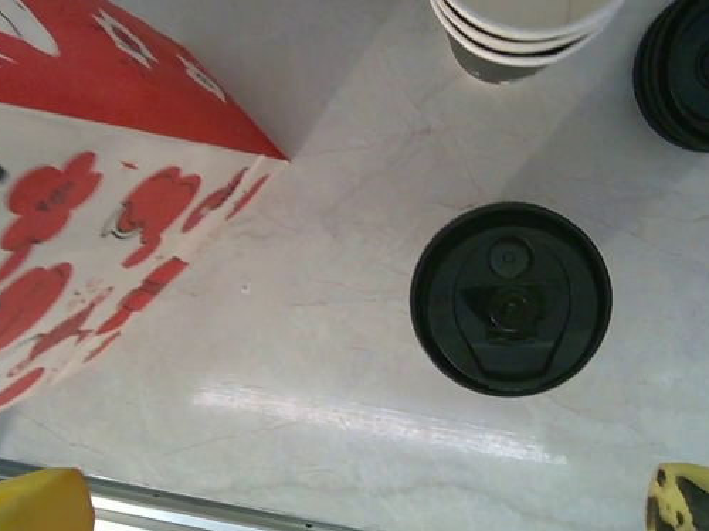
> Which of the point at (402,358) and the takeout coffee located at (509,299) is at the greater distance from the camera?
The point at (402,358).
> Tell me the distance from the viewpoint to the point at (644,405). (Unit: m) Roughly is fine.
0.35 meters.
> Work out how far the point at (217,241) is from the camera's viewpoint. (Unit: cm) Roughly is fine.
39 centimeters.
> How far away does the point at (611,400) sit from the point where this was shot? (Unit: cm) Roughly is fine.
35 centimeters.
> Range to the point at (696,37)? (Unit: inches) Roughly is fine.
11 inches.
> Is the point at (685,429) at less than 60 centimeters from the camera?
Yes.
